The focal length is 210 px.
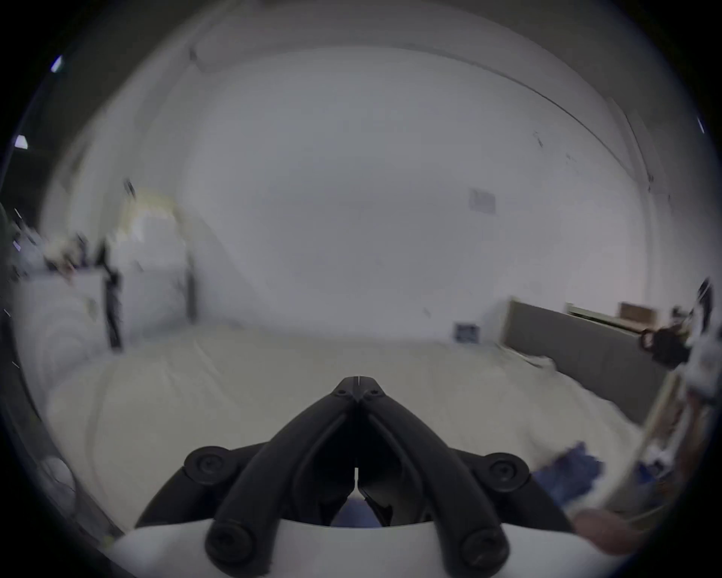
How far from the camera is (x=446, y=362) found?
0.908m

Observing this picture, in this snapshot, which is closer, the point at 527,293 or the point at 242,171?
the point at 242,171

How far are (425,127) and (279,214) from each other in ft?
3.767

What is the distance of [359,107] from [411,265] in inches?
46.13

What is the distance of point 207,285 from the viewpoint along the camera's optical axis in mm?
1210

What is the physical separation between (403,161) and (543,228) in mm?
1236

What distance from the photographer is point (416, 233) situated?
4.021ft

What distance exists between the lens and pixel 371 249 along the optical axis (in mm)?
1228

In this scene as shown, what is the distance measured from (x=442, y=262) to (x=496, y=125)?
4.276ft

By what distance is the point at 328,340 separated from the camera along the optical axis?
3.540 ft

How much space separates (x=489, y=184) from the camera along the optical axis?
120.3 centimetres

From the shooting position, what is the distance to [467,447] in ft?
1.278

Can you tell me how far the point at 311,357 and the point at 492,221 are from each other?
138.1 cm

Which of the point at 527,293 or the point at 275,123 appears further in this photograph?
the point at 527,293

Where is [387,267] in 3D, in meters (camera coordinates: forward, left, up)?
(1.239, -0.153, 0.132)

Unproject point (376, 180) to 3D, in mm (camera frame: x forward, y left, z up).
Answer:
(1188, -94, 666)

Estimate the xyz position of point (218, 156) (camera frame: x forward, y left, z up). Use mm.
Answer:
(1134, 1054, 981)

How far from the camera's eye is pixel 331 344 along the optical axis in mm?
1035

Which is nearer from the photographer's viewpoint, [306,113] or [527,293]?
[306,113]

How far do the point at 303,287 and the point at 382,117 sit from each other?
4.134 ft

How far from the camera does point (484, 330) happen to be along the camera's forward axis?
1.307m
